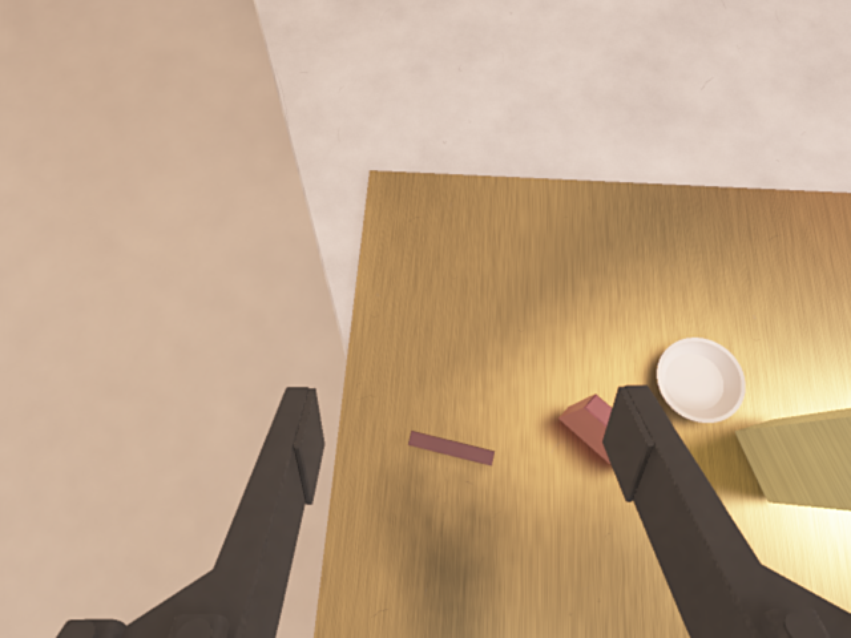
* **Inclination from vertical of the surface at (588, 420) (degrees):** 1°
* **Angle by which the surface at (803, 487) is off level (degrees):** 90°
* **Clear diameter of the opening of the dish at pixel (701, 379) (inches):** 1.9in
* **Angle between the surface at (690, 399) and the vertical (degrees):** 90°
